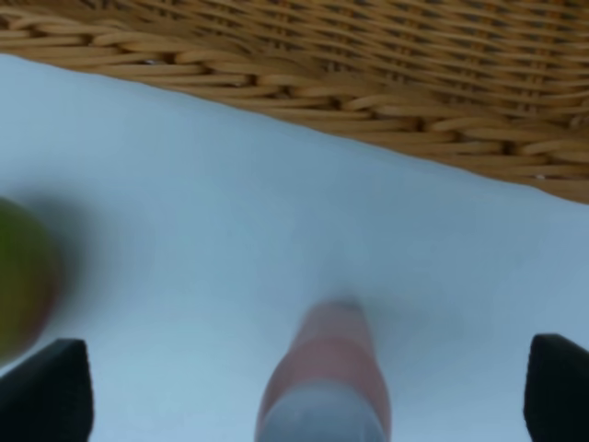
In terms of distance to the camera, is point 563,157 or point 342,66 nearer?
point 563,157

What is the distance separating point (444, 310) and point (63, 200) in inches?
6.48

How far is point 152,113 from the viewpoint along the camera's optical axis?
0.238 m

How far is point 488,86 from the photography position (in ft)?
0.703

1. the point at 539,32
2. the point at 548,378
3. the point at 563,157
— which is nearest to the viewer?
the point at 548,378

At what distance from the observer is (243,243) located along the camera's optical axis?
0.233 metres

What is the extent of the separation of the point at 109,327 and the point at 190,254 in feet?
0.146

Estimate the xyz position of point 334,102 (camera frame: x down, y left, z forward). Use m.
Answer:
(-0.036, -0.012, 0.170)

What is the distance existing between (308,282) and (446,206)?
0.065 meters

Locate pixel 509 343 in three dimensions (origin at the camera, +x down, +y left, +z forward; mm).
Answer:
(49, -85, 227)

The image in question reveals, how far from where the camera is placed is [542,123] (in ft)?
0.686

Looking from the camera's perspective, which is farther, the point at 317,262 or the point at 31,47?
the point at 317,262

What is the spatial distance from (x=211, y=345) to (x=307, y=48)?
0.126m

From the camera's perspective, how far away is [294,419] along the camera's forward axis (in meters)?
0.127

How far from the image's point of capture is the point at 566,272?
22.7cm

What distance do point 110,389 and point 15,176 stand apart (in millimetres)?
98

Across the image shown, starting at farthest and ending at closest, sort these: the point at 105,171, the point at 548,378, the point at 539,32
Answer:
the point at 105,171 → the point at 539,32 → the point at 548,378

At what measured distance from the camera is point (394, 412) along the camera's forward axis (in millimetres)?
227

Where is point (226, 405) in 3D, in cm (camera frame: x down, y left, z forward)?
(7.5, 2.8, 23.0)

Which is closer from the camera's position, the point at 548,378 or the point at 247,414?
the point at 548,378

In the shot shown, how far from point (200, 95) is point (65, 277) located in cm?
11.1

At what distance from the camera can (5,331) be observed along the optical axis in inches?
7.27

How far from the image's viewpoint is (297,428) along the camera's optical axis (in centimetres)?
12.5
